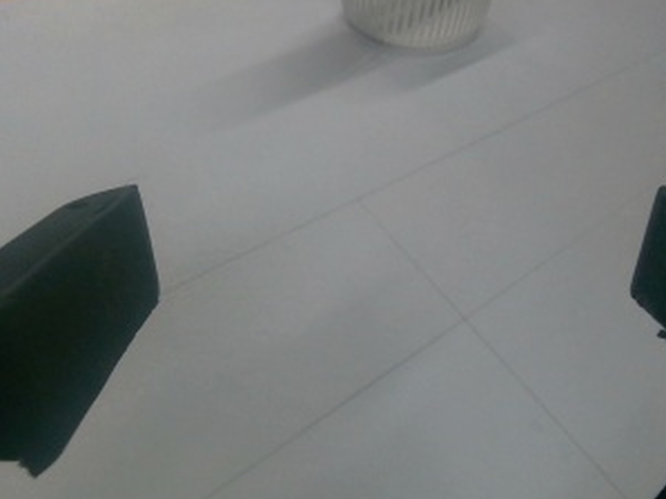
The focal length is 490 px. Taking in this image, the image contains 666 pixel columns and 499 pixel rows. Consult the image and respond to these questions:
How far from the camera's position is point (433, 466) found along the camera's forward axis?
20.0 cm

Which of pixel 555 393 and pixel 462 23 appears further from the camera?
pixel 462 23

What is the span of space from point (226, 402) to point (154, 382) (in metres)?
0.03

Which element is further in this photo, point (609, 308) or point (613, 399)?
point (609, 308)

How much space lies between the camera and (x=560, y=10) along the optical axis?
42.8 centimetres

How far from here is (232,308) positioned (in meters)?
0.24

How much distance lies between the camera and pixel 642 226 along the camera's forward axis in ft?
0.93

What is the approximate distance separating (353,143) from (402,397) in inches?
6.50

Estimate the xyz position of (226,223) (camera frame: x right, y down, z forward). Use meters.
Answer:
(-0.058, -0.014, 0.268)

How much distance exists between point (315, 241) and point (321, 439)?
0.10 m

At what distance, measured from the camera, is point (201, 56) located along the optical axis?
1.158ft

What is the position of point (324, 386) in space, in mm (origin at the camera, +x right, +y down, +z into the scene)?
(-4, 62, 218)

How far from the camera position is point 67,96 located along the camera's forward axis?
318 mm

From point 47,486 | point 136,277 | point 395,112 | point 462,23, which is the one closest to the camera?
point 136,277

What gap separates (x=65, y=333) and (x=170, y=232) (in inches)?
7.94

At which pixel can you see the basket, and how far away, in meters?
[422,7], 0.341 meters

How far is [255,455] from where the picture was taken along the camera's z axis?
0.653 feet

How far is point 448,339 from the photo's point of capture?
23.4cm
